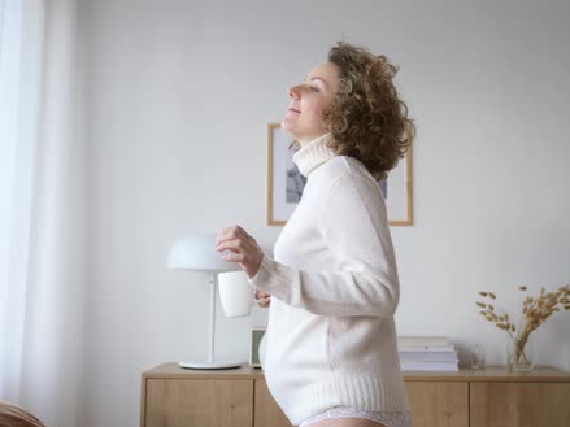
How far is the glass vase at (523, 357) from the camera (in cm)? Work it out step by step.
Edge pixels: (512, 341), (512, 372)
Real size ≈ 13.7 cm
Size in the image = 372 - 341 = 31 px
Focal length ≈ 670 px
Depth = focal length · real size / size in the image = 670 · 13.7 / 31 = 296.1 cm
